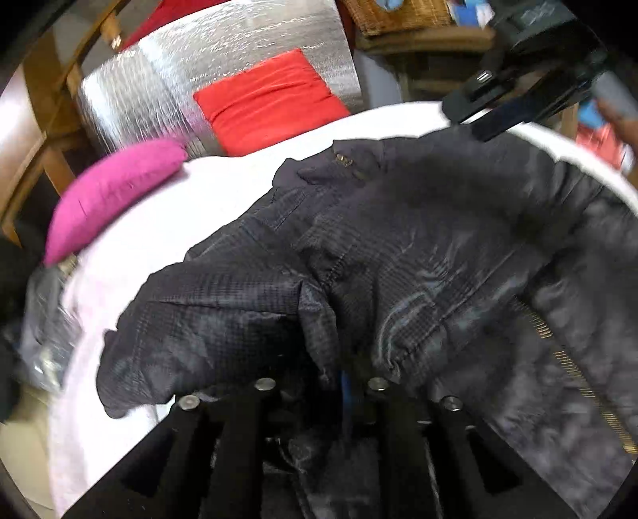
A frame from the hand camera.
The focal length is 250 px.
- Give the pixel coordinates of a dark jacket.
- <399, 248>
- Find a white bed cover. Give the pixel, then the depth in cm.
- <160, 224>, 39 centimetres
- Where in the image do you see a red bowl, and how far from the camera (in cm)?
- I don't see the red bowl anywhere in the frame.
